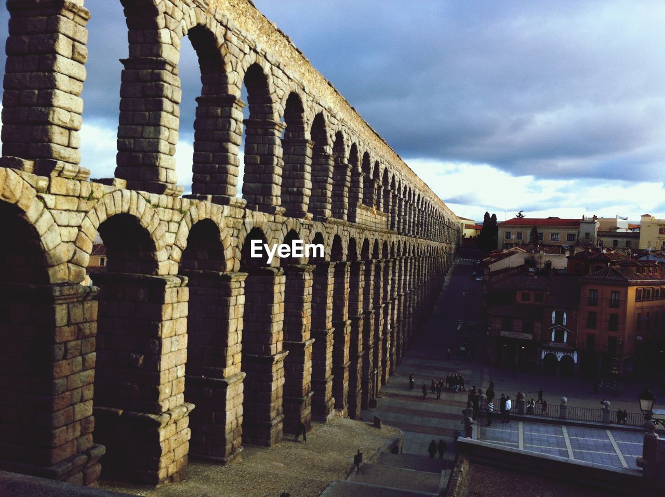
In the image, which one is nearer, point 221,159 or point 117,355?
point 117,355

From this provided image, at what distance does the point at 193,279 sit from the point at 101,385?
12.9 feet

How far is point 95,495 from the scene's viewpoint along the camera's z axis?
5.00 meters

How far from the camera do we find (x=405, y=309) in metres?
53.2

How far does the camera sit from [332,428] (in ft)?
82.3

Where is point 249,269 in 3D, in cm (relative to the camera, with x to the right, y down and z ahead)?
(-287, 72, 1931)

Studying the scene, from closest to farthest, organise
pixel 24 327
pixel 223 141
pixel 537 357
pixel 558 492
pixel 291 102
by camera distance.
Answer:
pixel 24 327 < pixel 558 492 < pixel 223 141 < pixel 291 102 < pixel 537 357

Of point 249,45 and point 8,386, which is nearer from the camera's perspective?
point 8,386

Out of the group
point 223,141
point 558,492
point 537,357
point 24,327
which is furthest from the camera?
point 537,357

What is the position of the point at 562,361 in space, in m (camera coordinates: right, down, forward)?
(20.59, 10.10, 50.16)

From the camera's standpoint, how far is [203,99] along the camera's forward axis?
16078 mm

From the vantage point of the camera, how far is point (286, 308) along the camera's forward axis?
22672mm

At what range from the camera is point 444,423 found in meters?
35.5

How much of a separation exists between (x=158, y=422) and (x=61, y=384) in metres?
3.68

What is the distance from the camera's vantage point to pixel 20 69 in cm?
1038

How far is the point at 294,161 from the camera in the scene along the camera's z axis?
2239cm

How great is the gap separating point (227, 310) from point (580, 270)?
49.2 metres

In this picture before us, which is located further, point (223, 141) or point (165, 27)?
point (223, 141)

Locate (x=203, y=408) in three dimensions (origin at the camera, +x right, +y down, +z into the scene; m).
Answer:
(-3.84, 4.77, 16.70)

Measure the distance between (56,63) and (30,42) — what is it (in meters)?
0.70

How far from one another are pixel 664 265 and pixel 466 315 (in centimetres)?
2303

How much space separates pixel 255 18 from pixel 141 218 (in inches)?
342

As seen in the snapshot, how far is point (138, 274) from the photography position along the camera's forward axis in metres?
13.2
